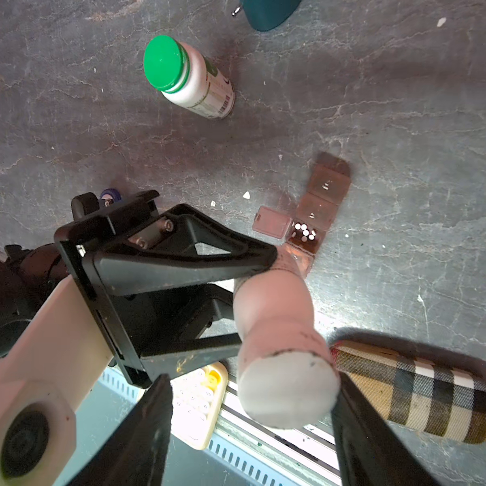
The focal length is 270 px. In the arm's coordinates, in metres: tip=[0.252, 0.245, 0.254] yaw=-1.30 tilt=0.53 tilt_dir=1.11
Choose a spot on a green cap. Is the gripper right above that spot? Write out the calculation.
Green cap: at (166, 58)
Spot straight below the gripper: (327, 257)
Error right in the image ≈ -0.125 m
Error up in the image ≈ 0.174 m
Image right, in the arm's axes = (cos(yaw), sin(yaw)) = (cos(-1.30), sin(-1.30)) = (0.267, -0.964)
Image up, in the arm's axes = (-sin(yaw), cos(yaw)) = (0.964, 0.267)
Move = error right × image right + error up × image up = -0.125 × (0.267, -0.964) + 0.174 × (0.964, 0.267) = (0.134, 0.167) m
Target = tip + move = (0.252, 0.245) + (0.134, 0.167) = (0.386, 0.412) m
Length of the move = √(0.134² + 0.167²) = 0.214 m
Lined up (within 0.02 m)? 0.214 ≥ 0.02, so no
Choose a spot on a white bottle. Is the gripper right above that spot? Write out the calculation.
White bottle: at (188, 79)
Spot straight below the gripper: (327, 257)
Error right in the image ≈ -0.116 m
Error up in the image ≈ 0.162 m
Image right, in the arm's axes = (cos(yaw), sin(yaw)) = (cos(-1.30), sin(-1.30)) = (0.267, -0.964)
Image up, in the arm's axes = (-sin(yaw), cos(yaw)) = (0.964, 0.267)
Move = error right × image right + error up × image up = -0.116 × (0.267, -0.964) + 0.162 × (0.964, 0.267) = (0.125, 0.155) m
Target = tip + move = (0.252, 0.245) + (0.125, 0.155) = (0.377, 0.400) m
Length of the move = √(0.125² + 0.155²) = 0.199 m
Lined up (within 0.02 m)? 0.199 ≥ 0.02, so no
